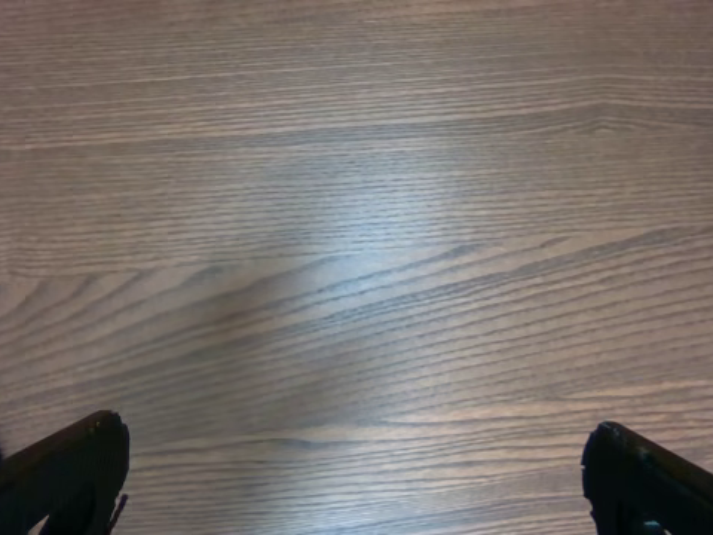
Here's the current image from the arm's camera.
> Let me know the depth of the spot at pixel (115, 217).
(a) 65.3 cm
(b) 33.4 cm
b
> Could you estimate how far the spot at pixel (571, 189) is from the camera?
(a) 37.0 cm
(b) 17.1 cm
a
> Quick sanity check: the spot at pixel (12, 286) more than 80 cm out from the camera?
(a) Yes
(b) No
b
> Can you tell how far the spot at pixel (277, 86) is from the camera?
(a) 21.3 cm
(b) 34.9 cm
b
> How far back is the spot at pixel (700, 195) relative to the spot at pixel (72, 294), as seen by the camera?
(a) 1.1 cm
(b) 5.3 cm
(c) 1.9 cm
(d) 3.2 cm
b
> what is distance of the spot at pixel (49, 253) to the camera
(a) 32.8 cm
(b) 19.7 cm
(c) 7.2 cm
(d) 11.9 cm
a
